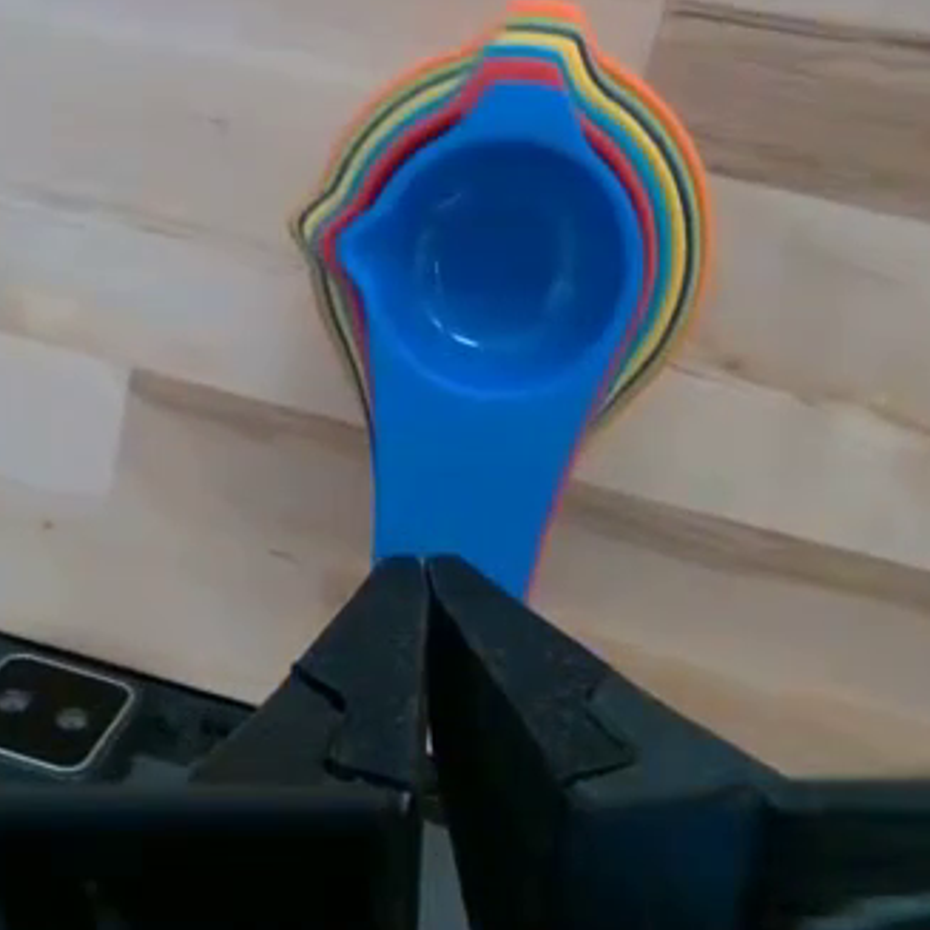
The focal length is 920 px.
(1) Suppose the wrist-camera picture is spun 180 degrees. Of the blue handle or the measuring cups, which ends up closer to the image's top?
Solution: the blue handle
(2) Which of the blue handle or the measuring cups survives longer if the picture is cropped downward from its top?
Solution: the blue handle
